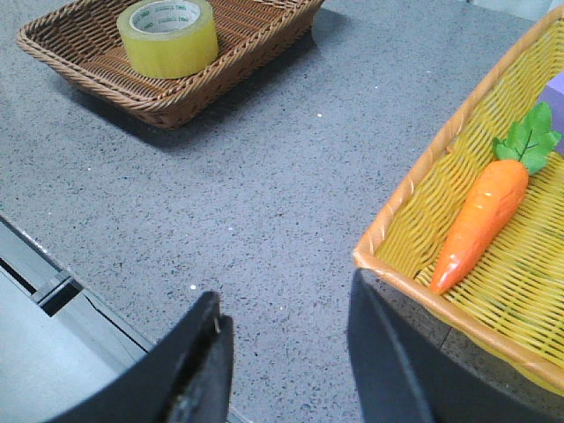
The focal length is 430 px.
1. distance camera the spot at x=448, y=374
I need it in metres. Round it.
about 0.07 m
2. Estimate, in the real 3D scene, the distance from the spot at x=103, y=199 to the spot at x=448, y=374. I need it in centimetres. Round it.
about 39 cm
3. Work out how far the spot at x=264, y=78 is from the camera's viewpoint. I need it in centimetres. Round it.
about 53 cm
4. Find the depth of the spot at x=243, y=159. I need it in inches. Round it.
about 17 in
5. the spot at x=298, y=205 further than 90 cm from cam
no
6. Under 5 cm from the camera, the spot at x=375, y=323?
no
